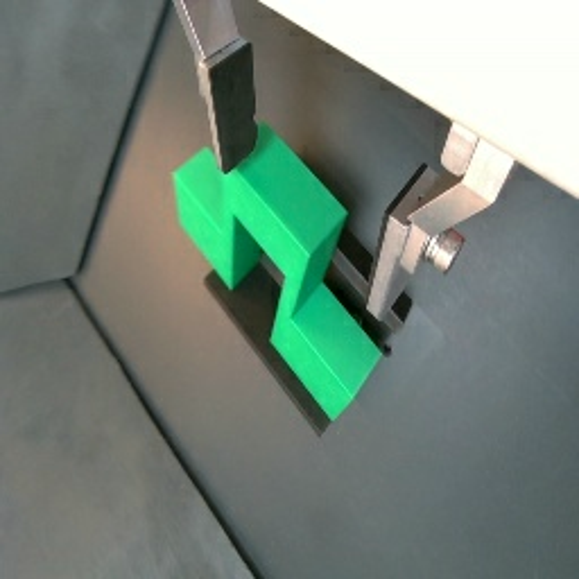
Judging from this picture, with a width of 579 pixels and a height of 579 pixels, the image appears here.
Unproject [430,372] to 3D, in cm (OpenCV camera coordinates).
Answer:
(9.9, 4.2, 23.6)

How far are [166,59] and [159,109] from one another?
0.103 feet

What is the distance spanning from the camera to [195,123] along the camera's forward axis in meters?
0.295

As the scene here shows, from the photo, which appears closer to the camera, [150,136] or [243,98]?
[243,98]

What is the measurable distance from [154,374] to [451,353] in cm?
26.9

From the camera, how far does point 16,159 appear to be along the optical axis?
1.037 feet

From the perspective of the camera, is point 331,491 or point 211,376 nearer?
point 331,491

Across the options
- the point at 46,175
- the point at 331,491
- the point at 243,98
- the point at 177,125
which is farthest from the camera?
the point at 46,175

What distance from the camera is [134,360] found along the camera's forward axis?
0.362m

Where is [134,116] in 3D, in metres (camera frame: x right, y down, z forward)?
(-0.137, -0.119, 0.323)

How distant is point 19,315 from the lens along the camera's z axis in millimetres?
371

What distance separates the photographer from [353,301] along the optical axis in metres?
0.248

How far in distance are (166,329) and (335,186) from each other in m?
0.192

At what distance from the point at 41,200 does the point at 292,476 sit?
0.303m

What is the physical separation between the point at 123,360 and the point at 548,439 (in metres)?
0.365

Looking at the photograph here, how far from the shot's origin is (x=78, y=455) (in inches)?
13.12

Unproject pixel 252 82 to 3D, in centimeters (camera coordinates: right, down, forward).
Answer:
(-1.3, -6.7, 15.1)

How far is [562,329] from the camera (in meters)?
0.202

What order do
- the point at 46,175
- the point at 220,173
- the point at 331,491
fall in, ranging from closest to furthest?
the point at 220,173 → the point at 331,491 → the point at 46,175

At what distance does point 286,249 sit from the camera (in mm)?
177

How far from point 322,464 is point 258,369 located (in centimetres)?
7.6

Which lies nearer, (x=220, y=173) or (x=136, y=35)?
(x=220, y=173)

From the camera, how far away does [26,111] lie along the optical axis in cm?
30.1
